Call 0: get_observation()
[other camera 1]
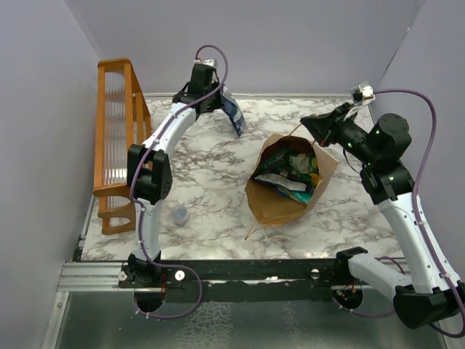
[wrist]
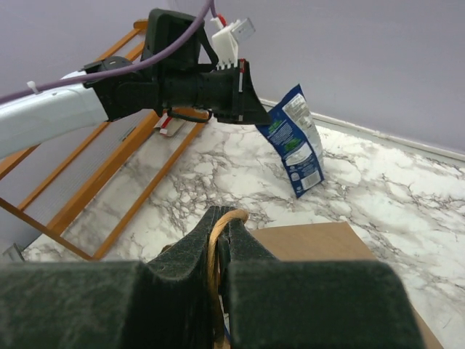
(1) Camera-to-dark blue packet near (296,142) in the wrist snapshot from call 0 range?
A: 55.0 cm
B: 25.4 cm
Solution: A
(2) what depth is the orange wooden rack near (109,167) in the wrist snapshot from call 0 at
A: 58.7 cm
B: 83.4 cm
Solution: A
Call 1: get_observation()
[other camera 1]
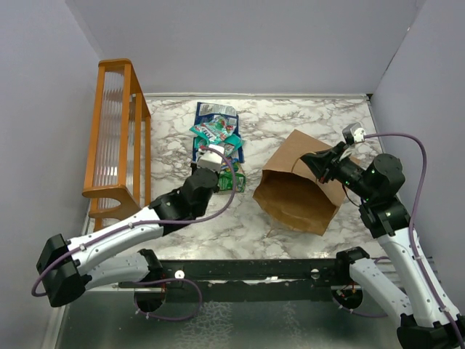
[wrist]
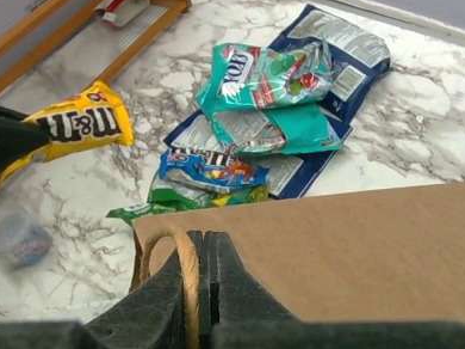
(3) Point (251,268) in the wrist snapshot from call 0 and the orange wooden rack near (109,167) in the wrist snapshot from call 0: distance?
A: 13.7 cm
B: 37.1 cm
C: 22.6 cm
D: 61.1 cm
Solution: D
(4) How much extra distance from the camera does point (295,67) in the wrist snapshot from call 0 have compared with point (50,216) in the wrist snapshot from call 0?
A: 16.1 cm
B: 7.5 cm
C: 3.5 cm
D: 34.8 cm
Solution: A
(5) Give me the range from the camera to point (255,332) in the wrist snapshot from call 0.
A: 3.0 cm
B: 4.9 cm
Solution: A
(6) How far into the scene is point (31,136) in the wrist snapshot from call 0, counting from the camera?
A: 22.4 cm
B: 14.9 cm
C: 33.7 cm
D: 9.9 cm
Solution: C
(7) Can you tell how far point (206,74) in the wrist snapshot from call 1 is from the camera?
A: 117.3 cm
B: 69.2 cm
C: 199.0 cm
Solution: B
